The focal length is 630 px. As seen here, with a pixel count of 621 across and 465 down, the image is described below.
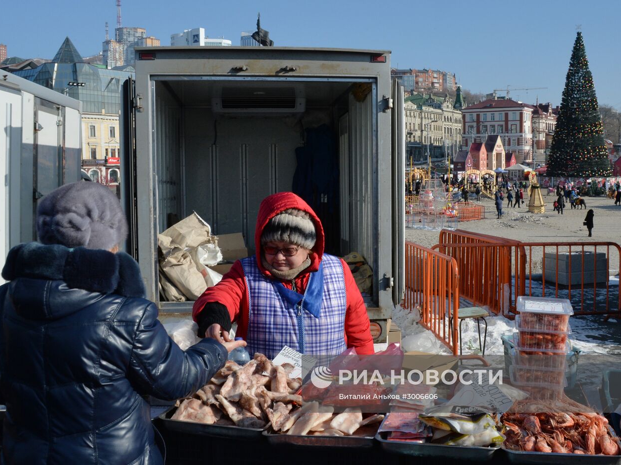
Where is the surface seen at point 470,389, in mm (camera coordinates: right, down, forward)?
(787, 770, 3099)

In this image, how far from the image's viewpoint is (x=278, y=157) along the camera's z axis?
9.24 metres

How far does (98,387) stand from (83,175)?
7765 mm

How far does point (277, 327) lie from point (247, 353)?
22 centimetres

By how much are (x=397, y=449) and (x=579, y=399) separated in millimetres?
1654

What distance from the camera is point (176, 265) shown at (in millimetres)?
6240

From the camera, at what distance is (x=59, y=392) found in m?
2.06

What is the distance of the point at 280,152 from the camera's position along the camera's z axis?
9245 millimetres

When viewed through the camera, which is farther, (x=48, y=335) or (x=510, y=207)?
(x=510, y=207)

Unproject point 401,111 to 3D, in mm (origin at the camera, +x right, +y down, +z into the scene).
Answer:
(806, -1075, 5598)

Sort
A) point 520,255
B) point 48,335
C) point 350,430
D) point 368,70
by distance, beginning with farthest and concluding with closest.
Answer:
point 520,255
point 368,70
point 350,430
point 48,335

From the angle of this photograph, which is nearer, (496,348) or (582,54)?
(496,348)

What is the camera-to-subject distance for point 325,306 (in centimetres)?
339

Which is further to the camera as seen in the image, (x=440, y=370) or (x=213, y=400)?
(x=440, y=370)

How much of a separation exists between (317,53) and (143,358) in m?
3.91

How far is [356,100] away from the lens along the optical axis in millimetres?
7114

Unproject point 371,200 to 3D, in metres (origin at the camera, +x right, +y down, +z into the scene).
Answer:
(0.56, -0.29, 5.75)

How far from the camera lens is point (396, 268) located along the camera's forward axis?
5672mm

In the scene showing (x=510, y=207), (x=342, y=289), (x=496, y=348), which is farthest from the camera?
(x=510, y=207)

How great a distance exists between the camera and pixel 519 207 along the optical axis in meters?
41.7

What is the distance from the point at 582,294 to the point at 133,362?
9.19 m

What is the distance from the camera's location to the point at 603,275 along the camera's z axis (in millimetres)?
11357

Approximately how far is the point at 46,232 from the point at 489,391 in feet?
7.18
